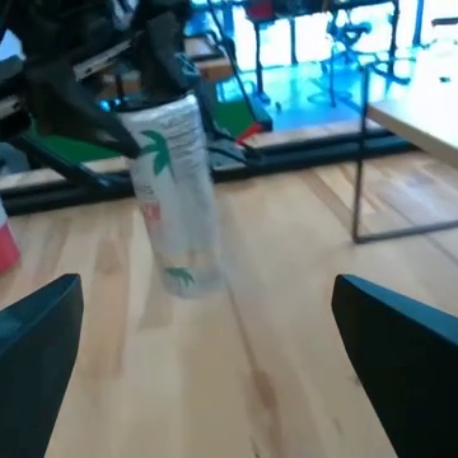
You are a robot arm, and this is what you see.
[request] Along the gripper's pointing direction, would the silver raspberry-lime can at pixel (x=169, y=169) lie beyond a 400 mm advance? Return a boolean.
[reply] false
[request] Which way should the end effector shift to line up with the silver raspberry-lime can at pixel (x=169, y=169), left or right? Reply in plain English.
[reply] Looks like left.
